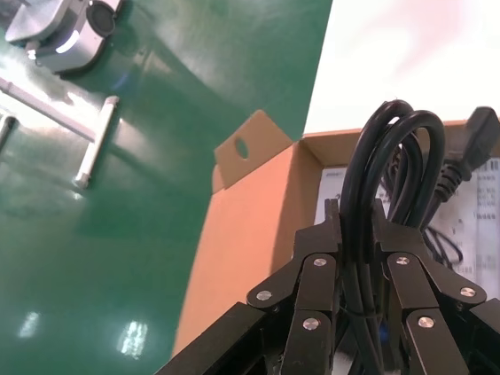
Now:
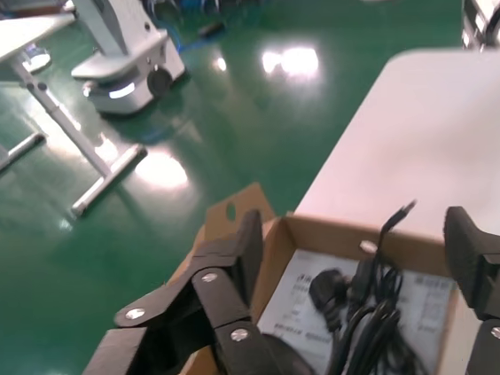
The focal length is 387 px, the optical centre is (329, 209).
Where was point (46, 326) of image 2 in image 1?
[105, 293]
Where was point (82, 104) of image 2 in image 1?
[35, 69]
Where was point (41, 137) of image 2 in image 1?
[12, 119]
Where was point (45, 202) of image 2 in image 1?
[49, 183]
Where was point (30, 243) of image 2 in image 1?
[54, 225]
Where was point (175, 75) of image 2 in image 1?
[114, 5]
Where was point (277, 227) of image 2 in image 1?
[297, 152]
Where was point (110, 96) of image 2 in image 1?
[58, 52]
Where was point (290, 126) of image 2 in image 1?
[258, 25]
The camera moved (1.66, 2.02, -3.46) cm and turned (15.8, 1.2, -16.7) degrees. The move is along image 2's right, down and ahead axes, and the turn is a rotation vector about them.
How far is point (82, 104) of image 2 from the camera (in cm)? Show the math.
Same point in image 1: (35, 69)
Lens distortion: small
Without the rotation = (35, 69) rotated by (-15.8, -1.2, 16.7) degrees = (82, 106)
Disparity in y = 106 - 104 = 2 px, too small to triangulate
Depth by eye ≈ 242.4 cm
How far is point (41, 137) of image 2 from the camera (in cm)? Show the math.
Same point in image 1: (12, 119)
Lens distortion: small
Without the rotation = (12, 119) rotated by (-15.8, -1.2, 16.7) degrees = (39, 141)
Disparity in y = 141 - 137 = 4 px, too small to triangulate
Depth by eye ≈ 224.8 cm
